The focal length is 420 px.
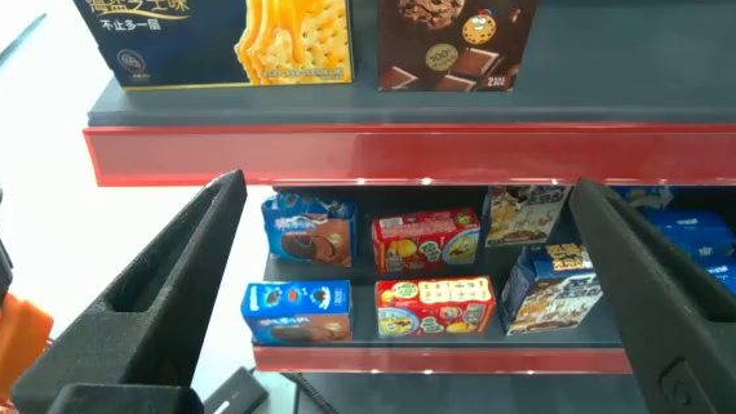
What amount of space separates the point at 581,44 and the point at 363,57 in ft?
0.55

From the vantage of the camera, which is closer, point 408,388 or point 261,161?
point 261,161

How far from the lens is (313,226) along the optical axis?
64.3cm

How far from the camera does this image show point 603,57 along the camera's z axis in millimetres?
304

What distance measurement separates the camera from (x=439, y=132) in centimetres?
25.1

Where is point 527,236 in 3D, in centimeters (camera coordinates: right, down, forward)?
(26.0, 4.9, 68.4)

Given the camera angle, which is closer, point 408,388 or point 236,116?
point 236,116

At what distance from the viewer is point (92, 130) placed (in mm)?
261

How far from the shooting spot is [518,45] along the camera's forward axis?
9.74 inches

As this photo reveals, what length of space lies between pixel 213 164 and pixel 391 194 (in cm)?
42.6

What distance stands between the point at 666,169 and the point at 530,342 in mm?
365

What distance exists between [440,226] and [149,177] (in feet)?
1.42

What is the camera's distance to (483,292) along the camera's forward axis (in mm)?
545

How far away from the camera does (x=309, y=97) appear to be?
0.27 meters

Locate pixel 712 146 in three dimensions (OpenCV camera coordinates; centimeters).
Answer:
(21.1, -3.7, 25.4)

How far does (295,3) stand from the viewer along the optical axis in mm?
245

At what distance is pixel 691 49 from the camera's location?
0.31 metres

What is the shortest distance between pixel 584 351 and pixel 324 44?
521 millimetres

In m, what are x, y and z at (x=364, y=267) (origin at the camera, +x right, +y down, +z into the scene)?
(-0.005, 0.098, 0.679)

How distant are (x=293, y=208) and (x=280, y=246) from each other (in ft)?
0.26
